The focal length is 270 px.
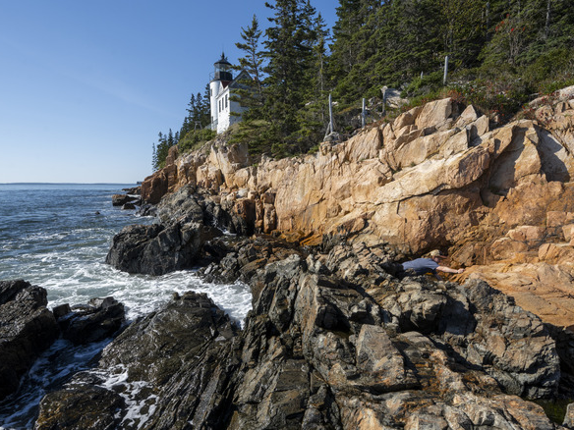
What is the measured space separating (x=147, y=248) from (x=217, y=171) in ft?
64.4

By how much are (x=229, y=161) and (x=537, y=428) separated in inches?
1263

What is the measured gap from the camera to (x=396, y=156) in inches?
681

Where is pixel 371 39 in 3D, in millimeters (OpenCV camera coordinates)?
(9549, -19900, 30217)

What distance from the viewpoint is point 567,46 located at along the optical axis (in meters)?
20.1

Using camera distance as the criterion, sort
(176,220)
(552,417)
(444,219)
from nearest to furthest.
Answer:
(552,417) < (444,219) < (176,220)

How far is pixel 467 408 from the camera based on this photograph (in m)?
4.54

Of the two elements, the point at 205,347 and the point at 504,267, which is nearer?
the point at 205,347

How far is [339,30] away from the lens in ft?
141

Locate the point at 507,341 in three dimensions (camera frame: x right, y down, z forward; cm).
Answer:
(539, 308, 644)

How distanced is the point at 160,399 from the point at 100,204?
5716 cm

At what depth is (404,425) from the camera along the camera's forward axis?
4492mm

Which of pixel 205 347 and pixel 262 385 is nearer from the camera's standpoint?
pixel 262 385

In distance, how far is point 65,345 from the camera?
33.2ft

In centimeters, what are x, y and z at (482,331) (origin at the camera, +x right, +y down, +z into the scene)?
(513, 306, 695)

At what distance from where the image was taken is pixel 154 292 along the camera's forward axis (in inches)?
560

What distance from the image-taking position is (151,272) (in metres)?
16.8

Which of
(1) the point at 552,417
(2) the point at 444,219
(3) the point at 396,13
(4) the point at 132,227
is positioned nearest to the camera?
(1) the point at 552,417

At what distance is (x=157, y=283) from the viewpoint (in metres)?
15.4

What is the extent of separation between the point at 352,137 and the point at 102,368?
19.2 meters

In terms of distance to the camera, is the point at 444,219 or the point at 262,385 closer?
the point at 262,385

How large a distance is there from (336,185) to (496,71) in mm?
15221

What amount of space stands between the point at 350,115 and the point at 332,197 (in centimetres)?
1233
